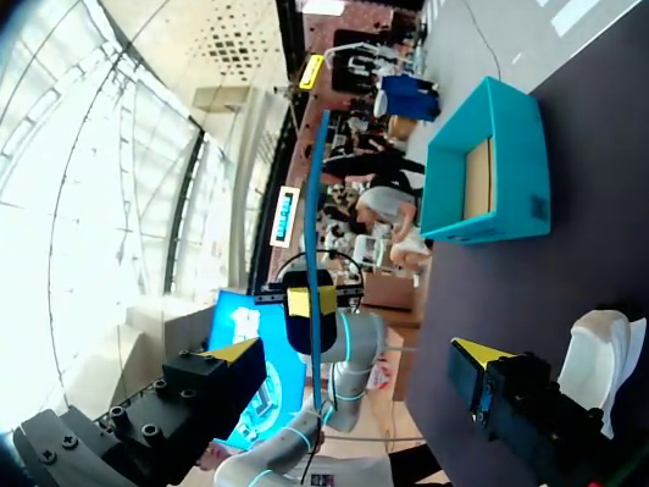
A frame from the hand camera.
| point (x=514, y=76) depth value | 1.25 metres. |
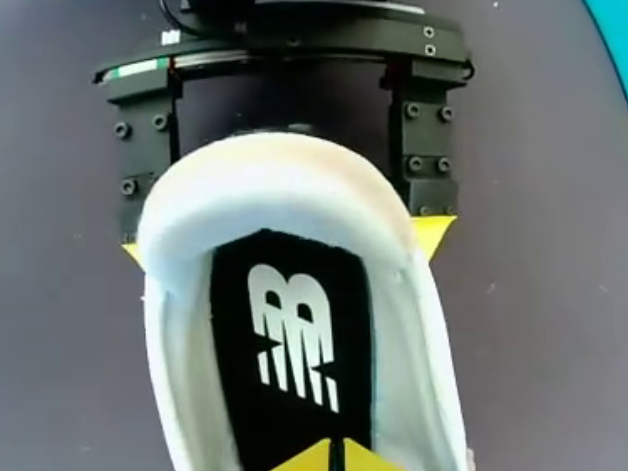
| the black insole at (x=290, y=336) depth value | 0.12 metres. |
